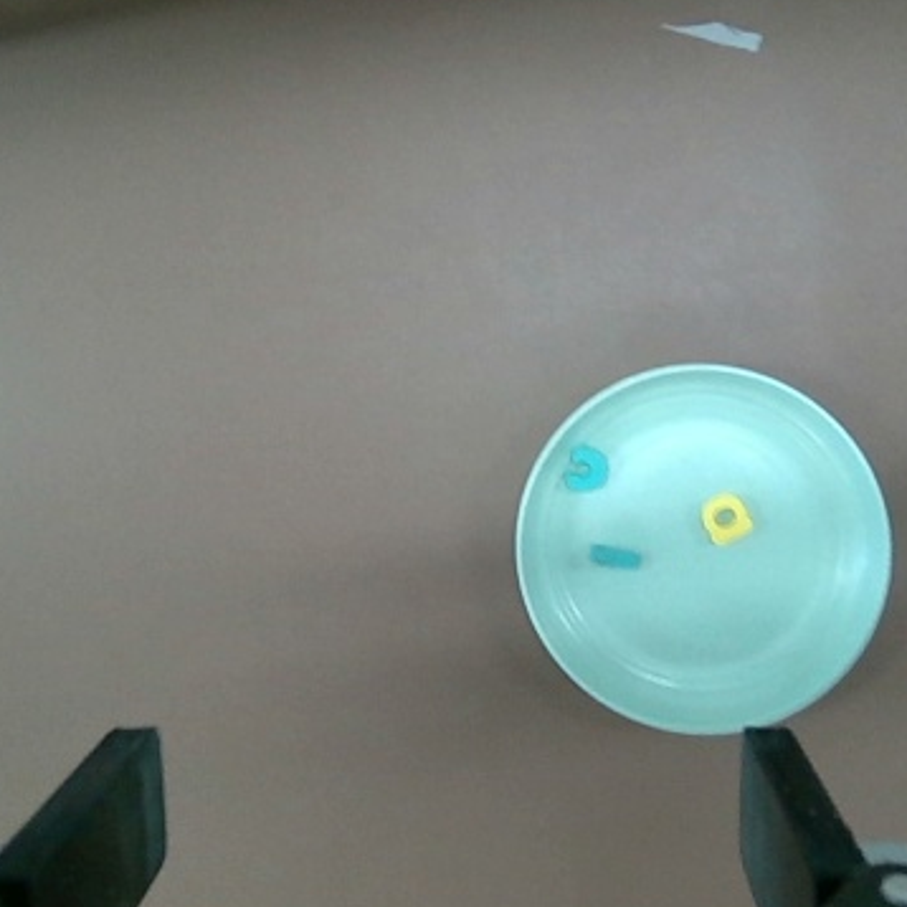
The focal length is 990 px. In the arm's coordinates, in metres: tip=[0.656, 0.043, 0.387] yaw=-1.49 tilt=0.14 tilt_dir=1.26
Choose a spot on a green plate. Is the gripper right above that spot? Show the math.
Green plate: pixel (703, 533)
Going straight down, the gripper lands at: (592, 466)
Offset right in the picture ≈ 0.060 m
Offset up in the picture ≈ -0.038 m
Picture right, in the arm's axes = (cos(yaw), sin(yaw)) = (cos(-1.49), sin(-1.49)) = (0.081, -0.997)
Picture up, in the arm's axes = (-sin(yaw), cos(yaw)) = (0.997, 0.081)
Move = offset right × picture right + offset up × picture up = 0.060 × (0.081, -0.997) + (-0.038) × (0.997, 0.081) = (-0.033, -0.063) m
Target = tip + move = (0.656, 0.043) + (-0.033, -0.063) = (0.623, -0.020) m
Length of the move = √((-0.033)² + (-0.063)²) = 0.071 m
Lined up (within 0.02 m)? 0.071 ≥ 0.02, so no
